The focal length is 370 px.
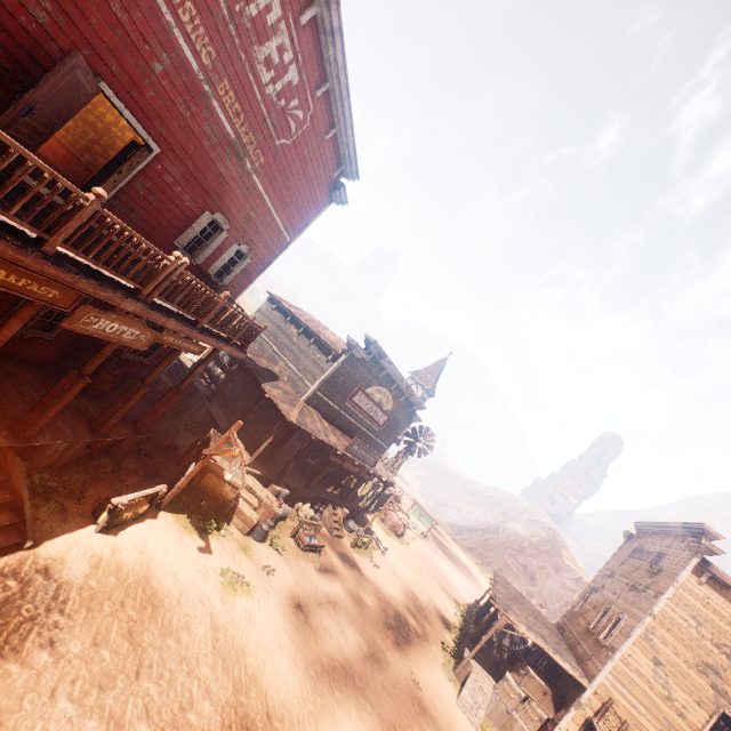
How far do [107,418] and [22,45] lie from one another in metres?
7.52

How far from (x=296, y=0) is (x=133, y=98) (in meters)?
4.45

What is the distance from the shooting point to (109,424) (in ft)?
31.3

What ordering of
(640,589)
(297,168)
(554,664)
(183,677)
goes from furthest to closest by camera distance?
(554,664) → (640,589) → (297,168) → (183,677)

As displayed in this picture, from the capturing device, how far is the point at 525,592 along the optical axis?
170ft

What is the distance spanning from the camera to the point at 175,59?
24.2 ft

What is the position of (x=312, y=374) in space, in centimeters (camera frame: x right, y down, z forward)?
(-267, 43, 1834)

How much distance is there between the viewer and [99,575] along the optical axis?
7566 millimetres

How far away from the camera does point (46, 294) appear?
523 cm

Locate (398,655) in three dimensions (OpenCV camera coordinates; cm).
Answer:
(128, 1142, 1441)

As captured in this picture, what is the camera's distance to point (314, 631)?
37.9 feet

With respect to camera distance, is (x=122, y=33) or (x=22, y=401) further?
(x=22, y=401)

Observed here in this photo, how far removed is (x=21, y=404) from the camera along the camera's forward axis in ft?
27.0

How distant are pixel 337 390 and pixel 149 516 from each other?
10441 mm

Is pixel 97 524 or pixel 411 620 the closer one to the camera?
pixel 97 524

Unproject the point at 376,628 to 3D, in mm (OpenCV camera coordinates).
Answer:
(439, 10647, 14781)

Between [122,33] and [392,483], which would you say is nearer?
[122,33]

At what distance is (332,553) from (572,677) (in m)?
12.5

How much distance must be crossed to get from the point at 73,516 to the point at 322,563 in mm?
10320

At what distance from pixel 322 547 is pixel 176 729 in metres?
10.1

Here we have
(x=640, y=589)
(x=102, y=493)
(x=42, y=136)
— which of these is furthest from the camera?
(x=640, y=589)

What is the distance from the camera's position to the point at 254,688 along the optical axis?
820cm

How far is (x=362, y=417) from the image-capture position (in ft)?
71.4
